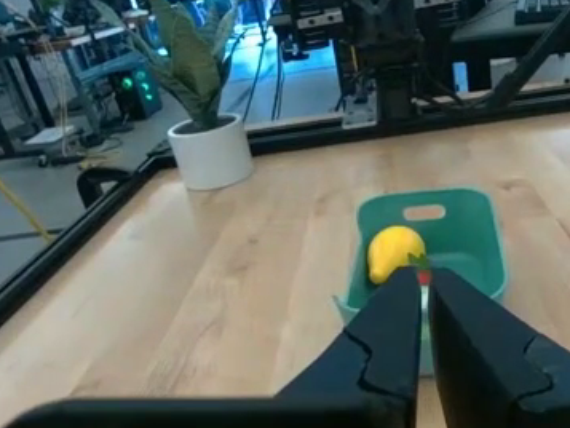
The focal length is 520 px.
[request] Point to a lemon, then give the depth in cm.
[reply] (396, 251), 37.9 centimeters
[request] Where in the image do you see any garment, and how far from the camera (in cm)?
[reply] Not in frame
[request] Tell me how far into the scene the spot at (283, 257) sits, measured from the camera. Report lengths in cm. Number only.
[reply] 48.0
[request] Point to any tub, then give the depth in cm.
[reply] (463, 224), 40.5 centimeters
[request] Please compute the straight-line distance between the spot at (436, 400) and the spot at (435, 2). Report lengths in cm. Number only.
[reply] 40.2
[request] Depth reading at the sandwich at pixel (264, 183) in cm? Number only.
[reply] Not in this picture
